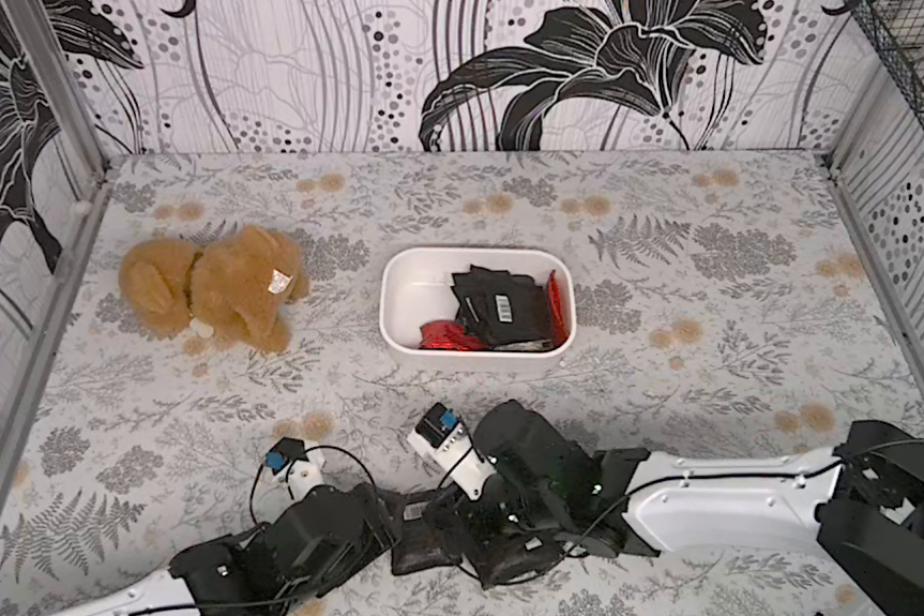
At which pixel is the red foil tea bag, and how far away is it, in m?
(434, 333), 1.002 m
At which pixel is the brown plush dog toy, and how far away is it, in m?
(243, 287), 0.943 m
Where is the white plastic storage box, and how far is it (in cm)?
(414, 283), 106.7 cm
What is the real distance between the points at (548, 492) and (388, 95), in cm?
69.5
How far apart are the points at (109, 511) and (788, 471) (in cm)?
72.5
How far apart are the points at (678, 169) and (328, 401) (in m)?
0.650
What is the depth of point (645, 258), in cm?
111.7
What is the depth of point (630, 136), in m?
1.252
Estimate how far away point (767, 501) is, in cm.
51.9
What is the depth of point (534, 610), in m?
0.820
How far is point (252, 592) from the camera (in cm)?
63.0
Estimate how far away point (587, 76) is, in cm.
116.4
